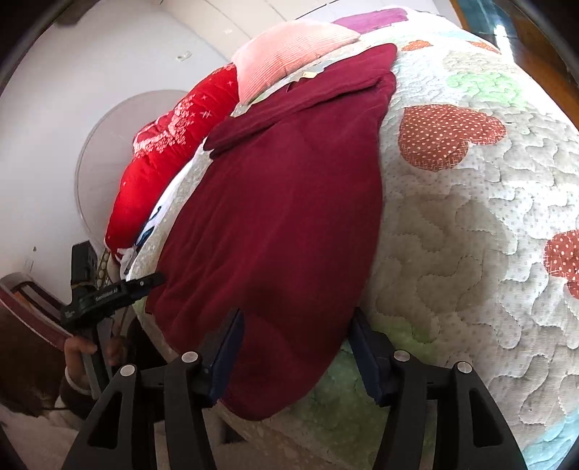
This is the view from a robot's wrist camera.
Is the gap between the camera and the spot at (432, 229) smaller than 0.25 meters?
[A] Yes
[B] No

A

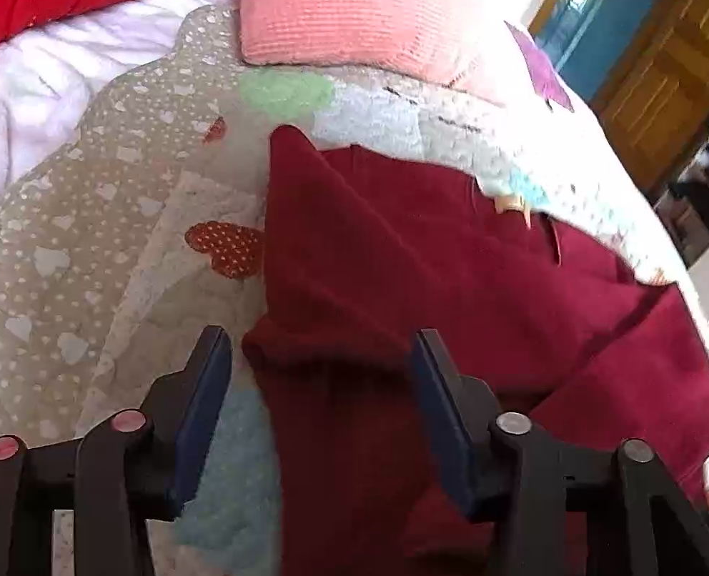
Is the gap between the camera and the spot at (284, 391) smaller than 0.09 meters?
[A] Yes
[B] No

B

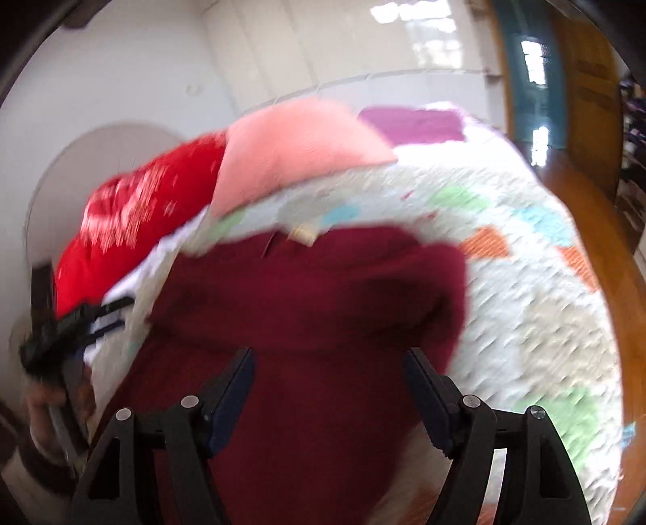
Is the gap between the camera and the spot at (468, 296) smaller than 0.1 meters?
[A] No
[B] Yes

A

